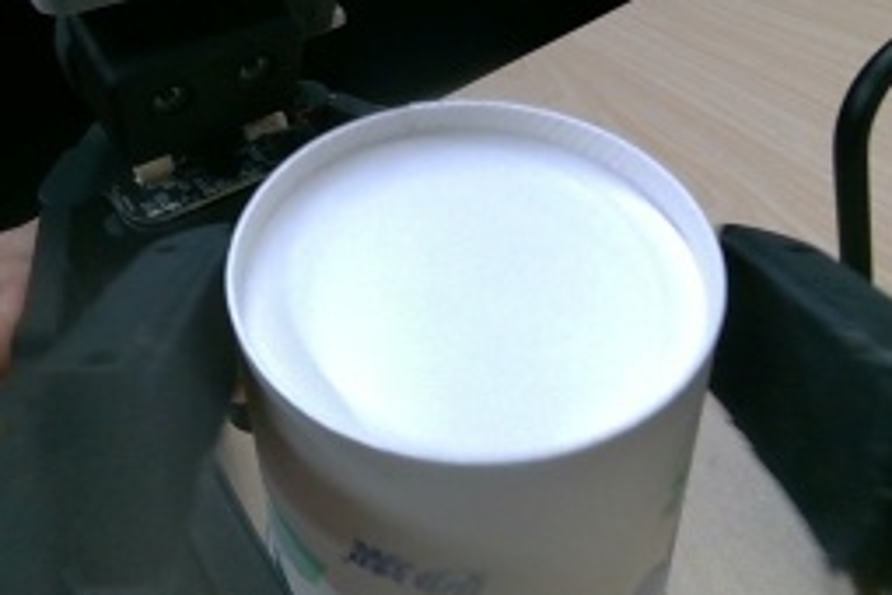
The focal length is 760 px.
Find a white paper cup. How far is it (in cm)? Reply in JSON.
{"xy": [473, 274], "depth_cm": 8.3}
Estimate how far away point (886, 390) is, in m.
0.069
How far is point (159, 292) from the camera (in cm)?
8.2
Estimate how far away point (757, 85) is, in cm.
38.0
